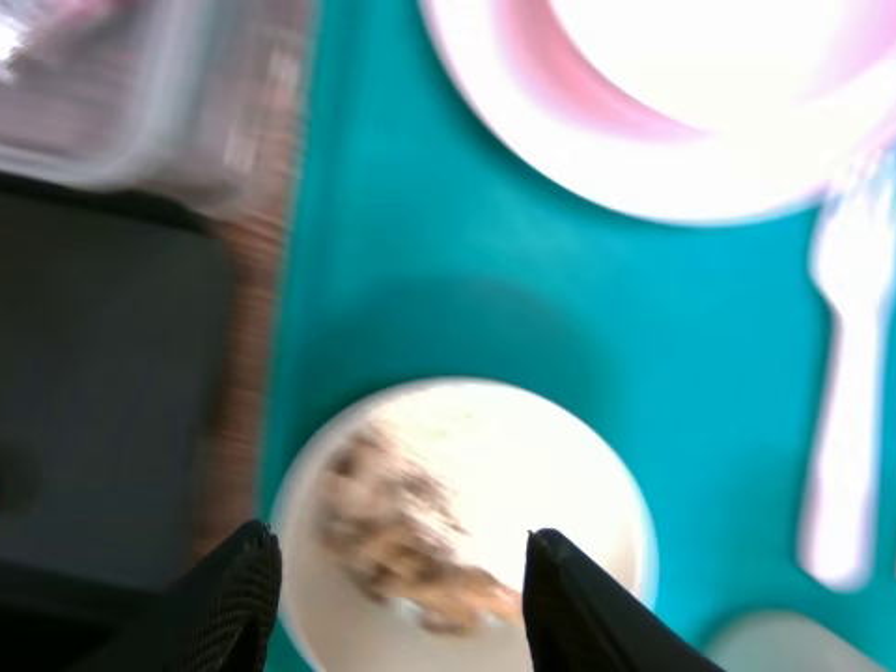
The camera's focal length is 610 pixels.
**Question:** Is a small leftward camera yaw a good way to centre the white fork near 863,221?
(A) no (B) yes
**Answer:** A

**Question:** After a left-right mirror of this image, would the white fork near 863,221 sit in the left or right half?
(A) left (B) right
**Answer:** A

